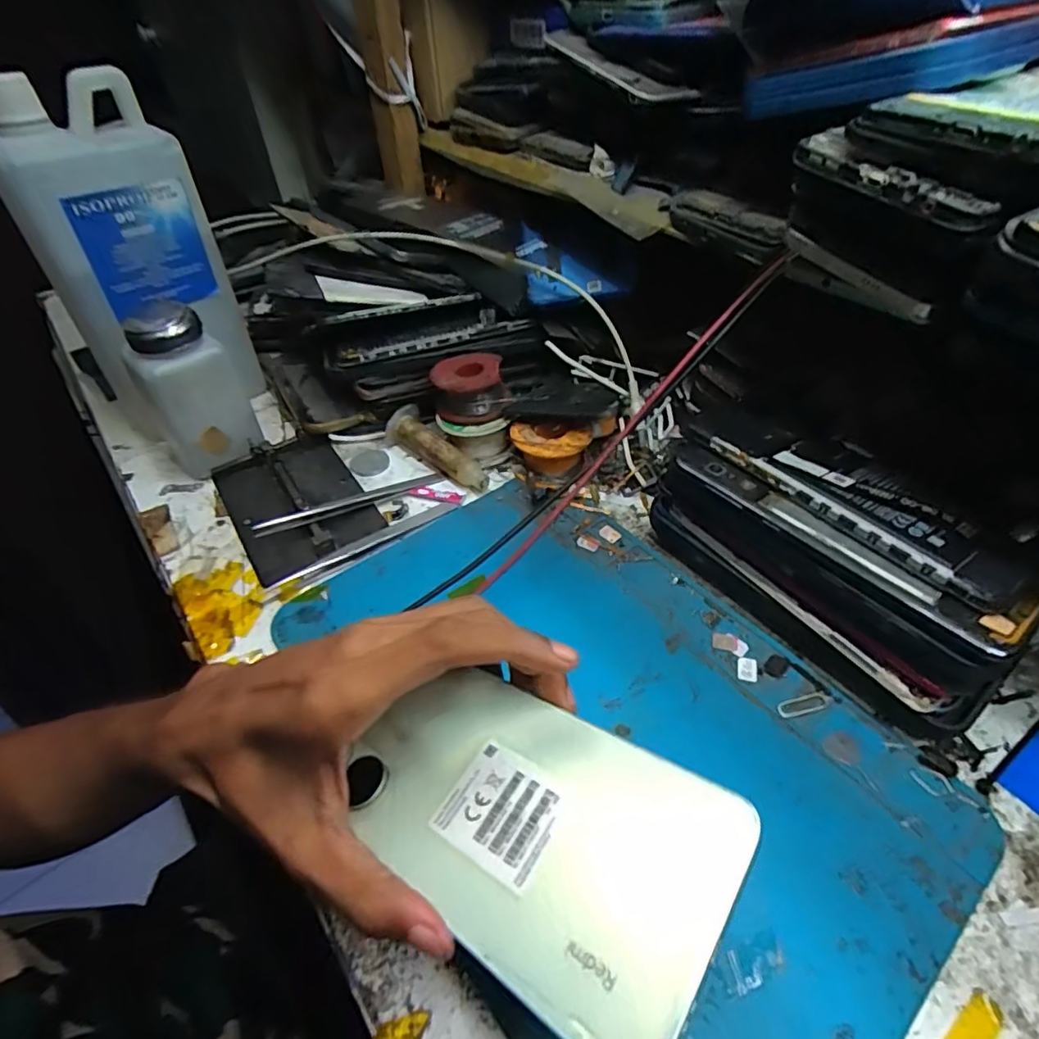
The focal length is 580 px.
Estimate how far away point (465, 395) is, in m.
0.372
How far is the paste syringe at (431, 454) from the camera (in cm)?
39.0
